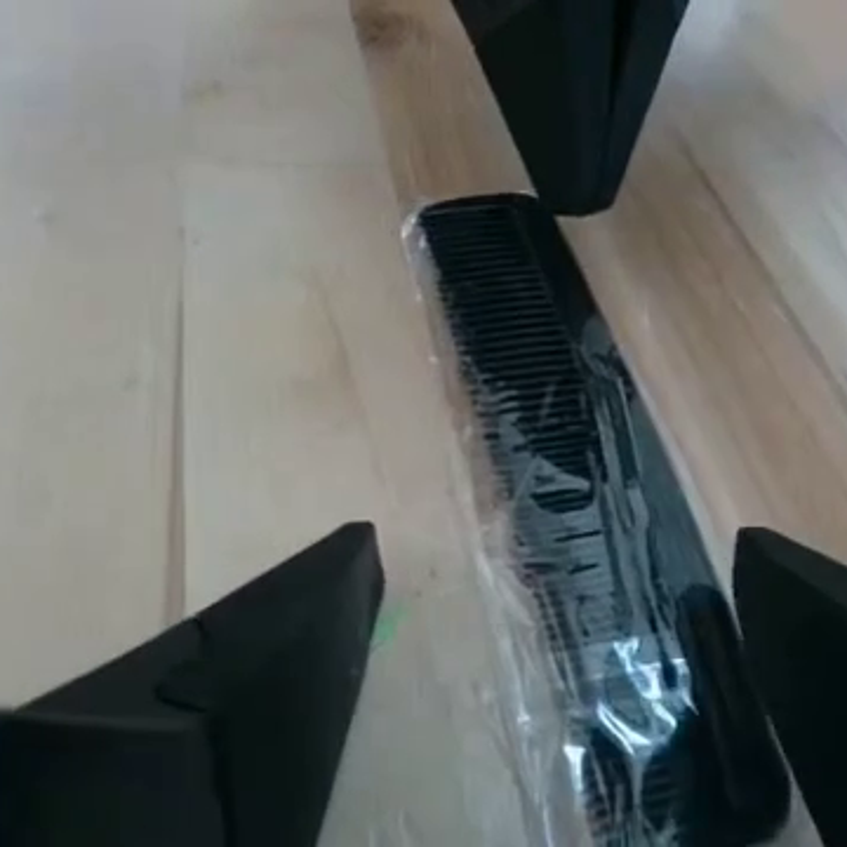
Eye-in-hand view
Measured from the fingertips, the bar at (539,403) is 0.037 metres away.
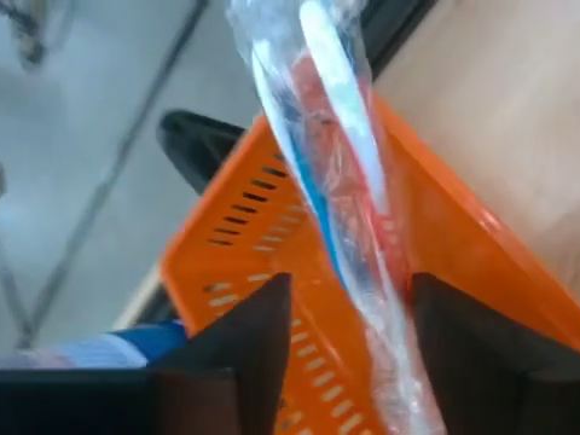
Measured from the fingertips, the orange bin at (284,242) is 0.077 metres away.
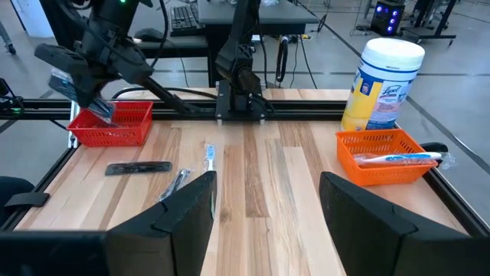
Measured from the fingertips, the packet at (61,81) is 0.445 metres away.
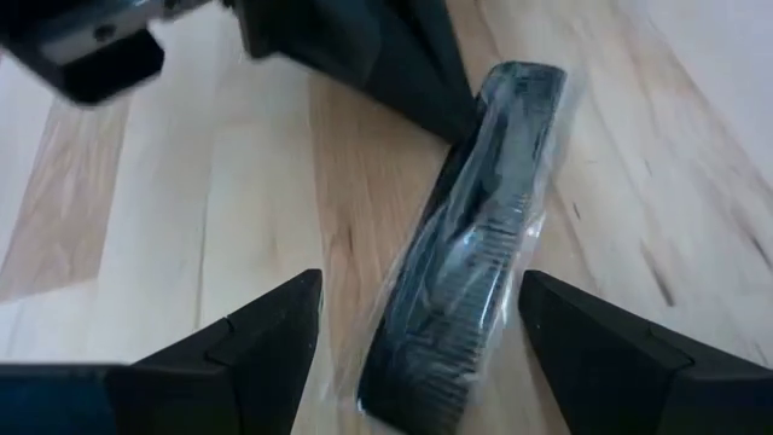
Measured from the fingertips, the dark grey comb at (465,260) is 0.017 metres away.
